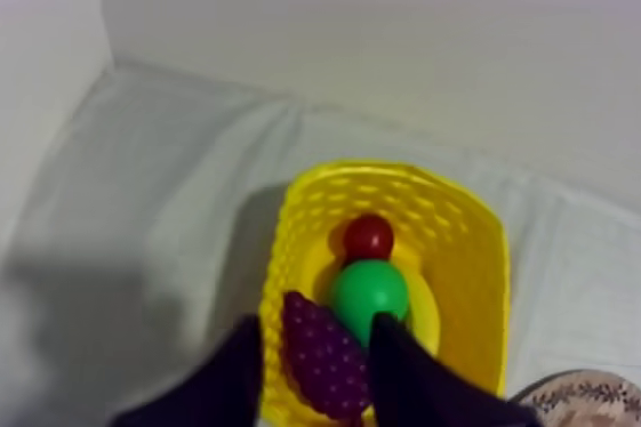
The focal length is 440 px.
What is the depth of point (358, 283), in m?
0.384
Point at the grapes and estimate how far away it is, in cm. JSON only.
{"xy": [323, 357], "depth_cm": 31.9}
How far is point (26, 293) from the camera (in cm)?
40.8
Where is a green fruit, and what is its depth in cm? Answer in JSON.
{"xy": [371, 296], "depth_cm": 38.0}
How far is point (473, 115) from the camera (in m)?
0.510
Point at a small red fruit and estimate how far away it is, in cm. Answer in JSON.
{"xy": [369, 236], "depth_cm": 42.3}
